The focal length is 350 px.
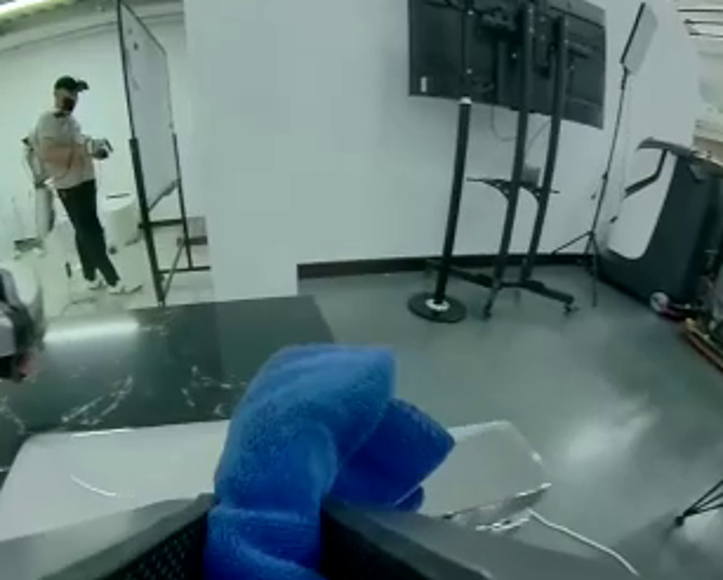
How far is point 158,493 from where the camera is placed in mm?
262

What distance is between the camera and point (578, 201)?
2418mm

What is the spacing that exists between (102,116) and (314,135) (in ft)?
9.821

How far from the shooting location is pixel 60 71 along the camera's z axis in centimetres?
265.0

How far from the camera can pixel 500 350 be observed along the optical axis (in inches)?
63.05

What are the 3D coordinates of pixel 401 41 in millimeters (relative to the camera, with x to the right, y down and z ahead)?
(250, -1237, 1657)

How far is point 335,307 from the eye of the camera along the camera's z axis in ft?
5.919

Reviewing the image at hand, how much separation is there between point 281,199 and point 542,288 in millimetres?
1617

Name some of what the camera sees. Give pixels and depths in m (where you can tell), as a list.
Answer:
- stand (523, 121): 1.628 m
- cloth (295, 475): 0.085 m
- standing person (67, 156)

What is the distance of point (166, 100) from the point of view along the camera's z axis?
1.892m

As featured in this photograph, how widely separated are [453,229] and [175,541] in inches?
69.12

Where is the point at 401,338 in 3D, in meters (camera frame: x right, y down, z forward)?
(0.181, 0.213, 1.608)

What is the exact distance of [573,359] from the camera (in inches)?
62.78

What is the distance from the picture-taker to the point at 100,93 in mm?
2902

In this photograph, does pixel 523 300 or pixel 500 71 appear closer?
pixel 500 71

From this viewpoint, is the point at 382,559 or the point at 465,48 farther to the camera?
the point at 465,48

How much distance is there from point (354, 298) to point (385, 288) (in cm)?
21.5
